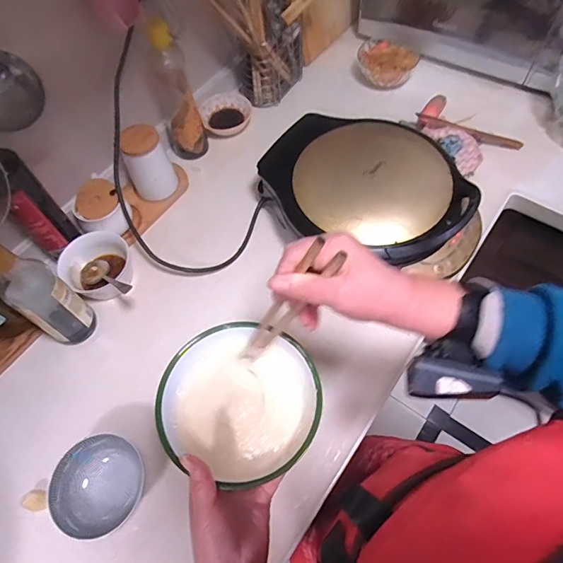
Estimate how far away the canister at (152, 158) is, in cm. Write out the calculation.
Opposite edges: (130, 125), (164, 200)
Real size ≈ 14.1 cm
Size in the image = √((164 - 130)² + (200 - 125)²) = 82 px
Focal length ≈ 430 px
Depth = focal length · real size / size in the image = 430 · 14.1 / 82 = 73.9 cm
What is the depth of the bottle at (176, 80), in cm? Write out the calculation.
Opposite edges: (153, 17), (194, 159)
Real size ≈ 25.1 cm
Size in the image = √((194 - 153)² + (159 - 17)²) = 148 px
Depth = focal length · real size / size in the image = 430 · 25.1 / 148 = 72.9 cm
